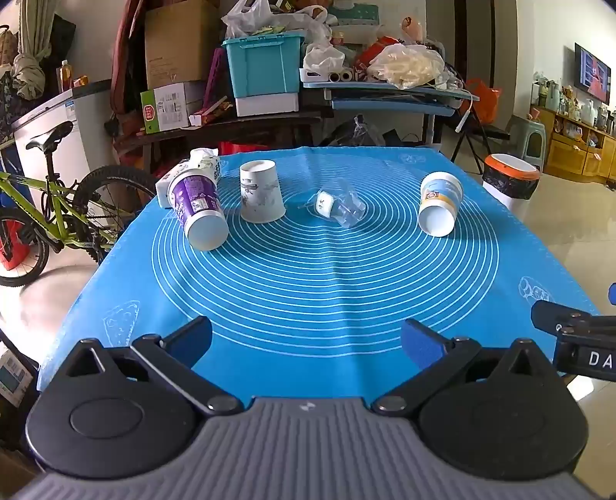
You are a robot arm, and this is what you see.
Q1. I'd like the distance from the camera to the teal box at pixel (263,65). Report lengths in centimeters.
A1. 94.2 centimeters.

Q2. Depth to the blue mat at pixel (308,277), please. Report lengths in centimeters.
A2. 30.3 centimeters.

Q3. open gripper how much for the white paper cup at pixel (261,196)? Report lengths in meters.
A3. 0.056 meters.

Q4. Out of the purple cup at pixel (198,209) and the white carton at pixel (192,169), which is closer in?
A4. The purple cup.

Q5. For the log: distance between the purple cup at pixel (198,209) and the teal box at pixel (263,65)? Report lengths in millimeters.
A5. 917 millimeters.

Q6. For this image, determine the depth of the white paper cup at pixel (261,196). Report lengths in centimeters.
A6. 38.0 centimeters.

